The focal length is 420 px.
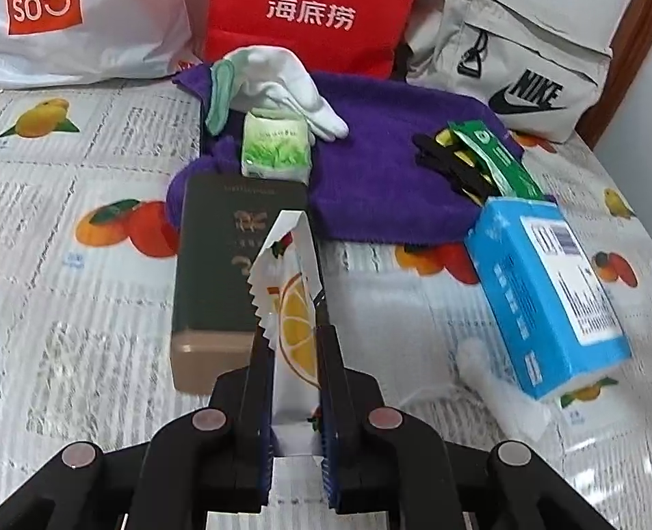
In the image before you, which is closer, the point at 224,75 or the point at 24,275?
the point at 24,275

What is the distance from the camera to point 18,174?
0.280 meters

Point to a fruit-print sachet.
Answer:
(289, 301)

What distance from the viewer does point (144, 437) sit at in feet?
0.662

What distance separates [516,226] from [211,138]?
26.2 centimetres

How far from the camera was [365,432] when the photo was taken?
3.00 inches

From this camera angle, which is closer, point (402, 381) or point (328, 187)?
point (402, 381)

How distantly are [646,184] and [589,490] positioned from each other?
0.633 meters

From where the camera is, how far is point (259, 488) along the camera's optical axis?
0.065 m

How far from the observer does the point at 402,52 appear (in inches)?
19.49

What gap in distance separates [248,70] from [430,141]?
0.661 ft

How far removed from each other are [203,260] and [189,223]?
28mm

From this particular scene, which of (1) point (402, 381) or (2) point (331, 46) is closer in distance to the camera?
(1) point (402, 381)

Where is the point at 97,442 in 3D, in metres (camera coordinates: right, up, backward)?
(-0.122, -0.100, -0.191)

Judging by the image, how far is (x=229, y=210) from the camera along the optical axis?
0.235 metres

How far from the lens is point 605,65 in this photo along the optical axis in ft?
1.665

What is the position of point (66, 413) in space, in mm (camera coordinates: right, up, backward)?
(-143, -87, -193)

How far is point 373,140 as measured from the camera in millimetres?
419
